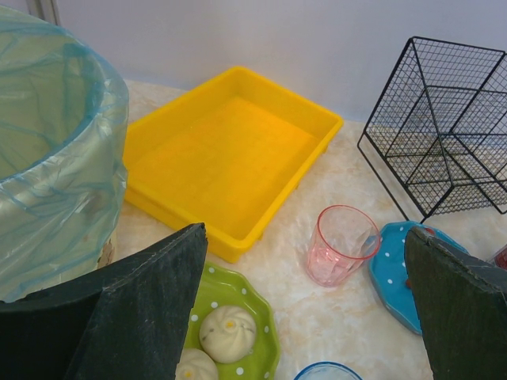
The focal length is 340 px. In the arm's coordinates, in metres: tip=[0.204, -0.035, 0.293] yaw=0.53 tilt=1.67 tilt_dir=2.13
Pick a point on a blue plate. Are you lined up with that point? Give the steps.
Blue plate: at (386, 265)
Going straight down, the gripper lands: below the picture
Offset right in the picture ≈ 0.205 m
Offset up in the picture ≈ 0.195 m
Picture right, in the arm's axes = (cos(yaw), sin(yaw)) = (cos(0.53), sin(0.53)) = (0.863, 0.506)
Picture up, in the arm's axes = (-sin(yaw), cos(yaw)) = (-0.506, 0.863)
Move = offset right × picture right + offset up × picture up = 0.205 × (0.863, 0.506) + 0.195 × (-0.506, 0.863) = (0.078, 0.272) m
Target = tip + move = (0.204, -0.035) + (0.078, 0.272) = (0.282, 0.237) m
Length of the move = √(0.078² + 0.272²) = 0.283 m
Lined up (within 0.02 m)? 0.283 ≥ 0.02, so no
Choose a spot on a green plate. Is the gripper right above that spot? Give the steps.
Green plate: at (225, 288)
Going straight down, the gripper lands: below the picture
Offset right in the picture ≈ -0.021 m
Offset up in the picture ≈ 0.121 m
Picture right, in the arm's axes = (cos(yaw), sin(yaw)) = (cos(0.53), sin(0.53)) = (0.863, 0.506)
Picture up, in the arm's axes = (-sin(yaw), cos(yaw)) = (-0.506, 0.863)
Move = offset right × picture right + offset up × picture up = -0.021 × (0.863, 0.506) + 0.121 × (-0.506, 0.863) = (-0.079, 0.094) m
Target = tip + move = (0.204, -0.035) + (-0.079, 0.094) = (0.125, 0.059) m
Length of the move = √((-0.079)² + 0.094²) = 0.123 m
Lined up (within 0.02 m)? 0.123 ≥ 0.02, so no
